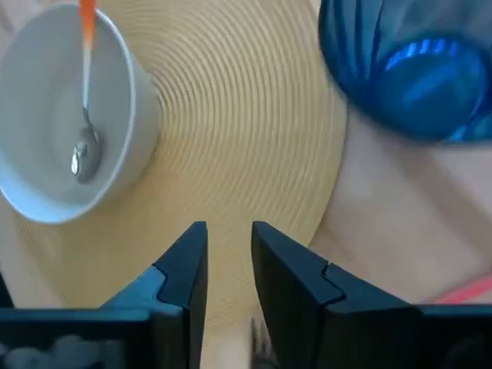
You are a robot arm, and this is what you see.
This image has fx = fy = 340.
The separation between the fingertips and the utensil seen at (86, 153) measures 244 mm.
